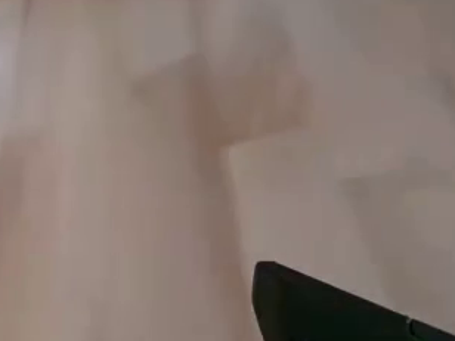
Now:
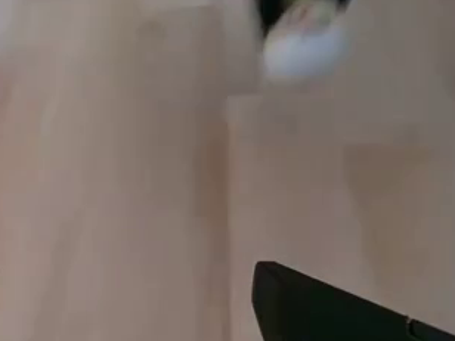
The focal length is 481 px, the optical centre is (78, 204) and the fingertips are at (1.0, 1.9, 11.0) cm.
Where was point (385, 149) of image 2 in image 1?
[387, 173]
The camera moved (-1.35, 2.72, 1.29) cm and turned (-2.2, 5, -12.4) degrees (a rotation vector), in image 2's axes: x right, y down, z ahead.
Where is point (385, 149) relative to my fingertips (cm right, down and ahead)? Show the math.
In image 1: (387, 173)
Lens distortion: small
Without the rotation = (387, 173) rotated by (2.2, -5, 12.4) degrees = (333, 216)
Disparity in y = 216 - 149 = 67 px
Pixels from centre = 216 - 204 = 12 px
Depth = (focal length × move down - pixels from centre × move ahead) / disparity = (481 × 2.72 - 12 × 1.29) / 67 = (1308.32 - 15.48) / 67 = 1292.84 / 67 = 19.3 cm
Right of the camera ≈ 12.5 cm
Down from the camera ≈ -2.2 cm
From the fingertips = (right, down, depth) - fingertips = (12.5, -2.2, 19.3) - (1.0, 1.9, 11.0) = (11.5, -4.1, 8.3) cm
Between the fingers? no
